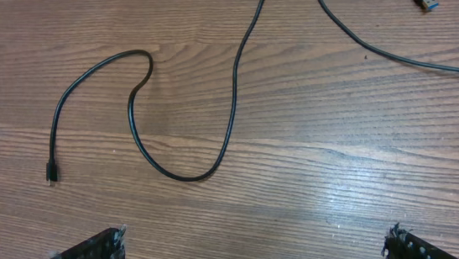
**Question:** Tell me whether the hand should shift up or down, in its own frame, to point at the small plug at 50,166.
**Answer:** Down.

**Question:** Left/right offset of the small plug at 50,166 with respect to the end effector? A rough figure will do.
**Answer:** Left by 25 centimeters.

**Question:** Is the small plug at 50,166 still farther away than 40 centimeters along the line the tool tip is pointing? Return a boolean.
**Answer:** False

